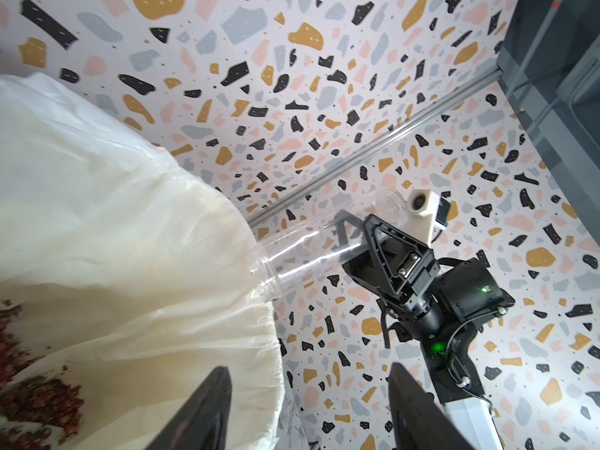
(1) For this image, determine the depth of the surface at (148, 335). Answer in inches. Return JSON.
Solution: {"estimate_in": 12.7}
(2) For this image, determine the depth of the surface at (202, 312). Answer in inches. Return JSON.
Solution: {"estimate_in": 12.2}
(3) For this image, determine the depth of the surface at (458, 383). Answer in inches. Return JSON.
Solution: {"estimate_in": 11.6}
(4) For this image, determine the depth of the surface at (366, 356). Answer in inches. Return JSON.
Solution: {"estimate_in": 30.1}
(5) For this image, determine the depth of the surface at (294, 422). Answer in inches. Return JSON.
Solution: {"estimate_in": 27.6}
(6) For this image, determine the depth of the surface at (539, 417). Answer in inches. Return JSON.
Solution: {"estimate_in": 23.4}
